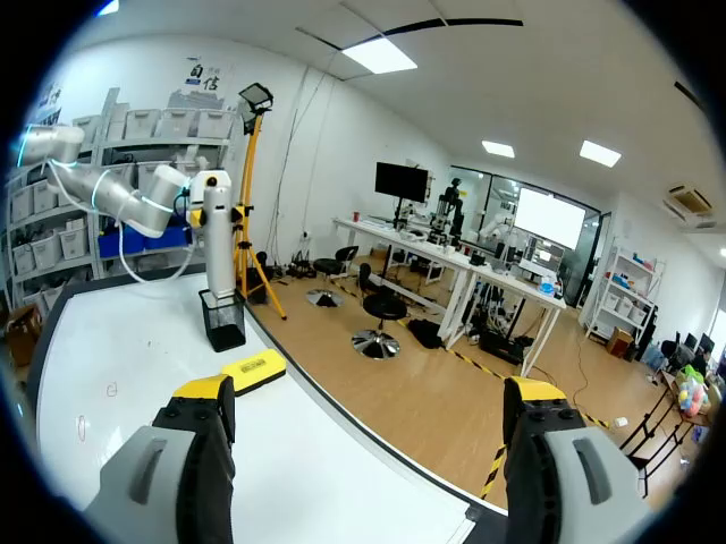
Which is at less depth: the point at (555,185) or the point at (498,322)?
point at (498,322)

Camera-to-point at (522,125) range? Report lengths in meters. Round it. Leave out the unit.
2.4

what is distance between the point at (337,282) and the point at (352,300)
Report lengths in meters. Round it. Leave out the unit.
0.4

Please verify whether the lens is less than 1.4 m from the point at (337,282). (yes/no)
no

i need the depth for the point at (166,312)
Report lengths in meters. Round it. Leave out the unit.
0.4

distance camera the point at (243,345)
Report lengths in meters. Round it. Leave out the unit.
0.4

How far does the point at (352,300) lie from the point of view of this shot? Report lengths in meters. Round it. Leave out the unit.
2.4

